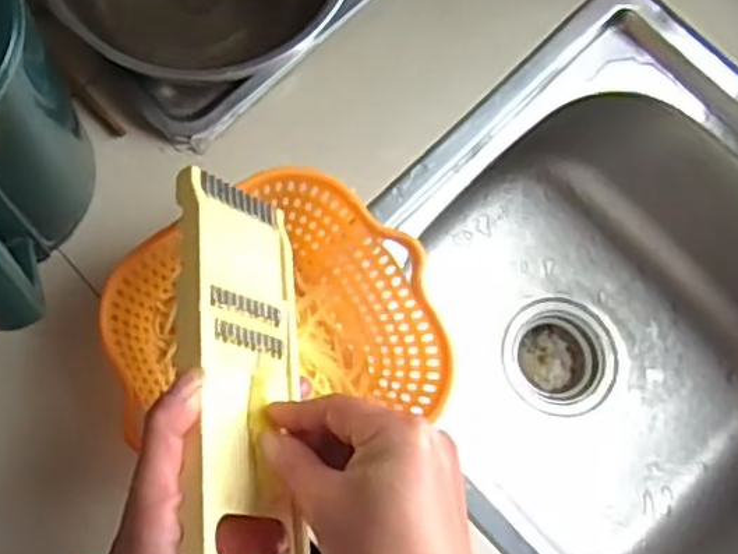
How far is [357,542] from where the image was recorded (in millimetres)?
375

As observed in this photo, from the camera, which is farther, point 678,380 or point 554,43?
point 678,380

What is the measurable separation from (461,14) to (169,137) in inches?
10.14

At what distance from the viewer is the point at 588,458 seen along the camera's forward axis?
0.835m

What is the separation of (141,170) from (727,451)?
59.8 centimetres

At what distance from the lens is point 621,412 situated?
0.846 meters

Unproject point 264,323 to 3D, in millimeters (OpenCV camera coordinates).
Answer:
(-63, 26, 475)

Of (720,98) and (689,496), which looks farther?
(689,496)

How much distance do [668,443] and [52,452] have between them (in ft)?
1.872

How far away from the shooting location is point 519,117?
666mm

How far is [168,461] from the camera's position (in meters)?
0.394

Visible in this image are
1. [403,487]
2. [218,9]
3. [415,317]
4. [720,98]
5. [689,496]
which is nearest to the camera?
[403,487]

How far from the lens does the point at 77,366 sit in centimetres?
55.0

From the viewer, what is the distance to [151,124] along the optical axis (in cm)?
57.7

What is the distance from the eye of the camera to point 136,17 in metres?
0.587

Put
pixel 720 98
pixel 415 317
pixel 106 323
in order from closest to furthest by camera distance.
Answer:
1. pixel 106 323
2. pixel 415 317
3. pixel 720 98

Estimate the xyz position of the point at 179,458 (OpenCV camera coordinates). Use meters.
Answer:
(-0.095, 0.089, 0.399)

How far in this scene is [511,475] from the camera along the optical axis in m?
0.818

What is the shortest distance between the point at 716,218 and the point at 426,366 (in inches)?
15.69

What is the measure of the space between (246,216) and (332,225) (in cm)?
9.2

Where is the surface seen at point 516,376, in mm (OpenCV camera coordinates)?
(134, 92, 840)

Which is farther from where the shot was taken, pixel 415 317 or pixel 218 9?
pixel 218 9

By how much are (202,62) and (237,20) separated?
0.160ft
